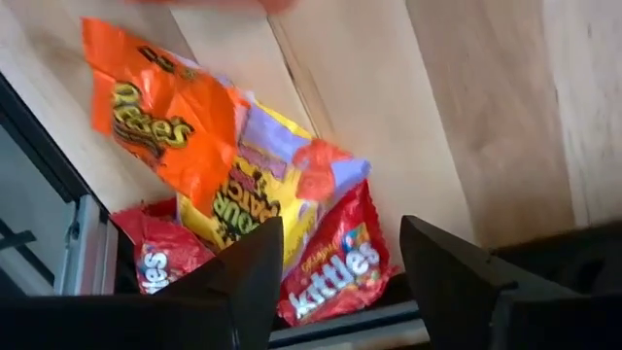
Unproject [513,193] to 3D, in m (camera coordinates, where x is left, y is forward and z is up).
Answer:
(-0.089, 0.142, -0.009)

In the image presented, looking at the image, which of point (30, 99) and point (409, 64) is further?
point (30, 99)

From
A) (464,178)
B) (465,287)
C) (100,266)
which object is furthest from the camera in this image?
(100,266)

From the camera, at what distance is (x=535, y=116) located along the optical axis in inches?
5.01

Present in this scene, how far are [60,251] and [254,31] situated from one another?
15.7 centimetres

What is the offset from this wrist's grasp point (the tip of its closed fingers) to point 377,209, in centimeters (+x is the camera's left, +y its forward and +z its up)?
(-1.9, 4.5, 0.2)

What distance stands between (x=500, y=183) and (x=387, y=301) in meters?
0.079

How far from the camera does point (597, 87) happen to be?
0.394ft

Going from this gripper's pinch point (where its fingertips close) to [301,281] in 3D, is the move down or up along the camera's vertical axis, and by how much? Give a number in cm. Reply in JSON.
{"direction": "down", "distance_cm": 2.9}

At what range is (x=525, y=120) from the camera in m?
0.128

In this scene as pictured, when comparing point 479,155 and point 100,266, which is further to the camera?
point 100,266

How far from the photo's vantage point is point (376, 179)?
0.485ft

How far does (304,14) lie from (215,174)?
0.239 feet

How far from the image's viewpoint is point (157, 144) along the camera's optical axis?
12.6 cm

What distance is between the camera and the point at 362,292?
5.69 inches

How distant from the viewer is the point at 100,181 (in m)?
0.170

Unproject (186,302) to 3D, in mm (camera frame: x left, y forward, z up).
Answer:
(18, 43, -17)

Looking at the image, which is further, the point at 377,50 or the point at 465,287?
the point at 377,50

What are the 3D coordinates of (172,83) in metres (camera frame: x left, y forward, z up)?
(0.056, 0.122, 0.036)

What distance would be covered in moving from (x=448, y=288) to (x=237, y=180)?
0.287 feet

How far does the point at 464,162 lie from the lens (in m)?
0.139

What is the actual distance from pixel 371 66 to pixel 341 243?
7.6 cm

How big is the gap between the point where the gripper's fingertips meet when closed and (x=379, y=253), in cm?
4.2

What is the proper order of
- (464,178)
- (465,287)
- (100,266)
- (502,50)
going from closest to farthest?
(465,287)
(502,50)
(464,178)
(100,266)

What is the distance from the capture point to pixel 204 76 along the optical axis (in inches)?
4.78

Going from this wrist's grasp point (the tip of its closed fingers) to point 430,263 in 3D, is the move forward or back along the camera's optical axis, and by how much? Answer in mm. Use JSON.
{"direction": "back", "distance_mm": 26}

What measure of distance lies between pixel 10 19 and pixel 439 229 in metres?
0.198
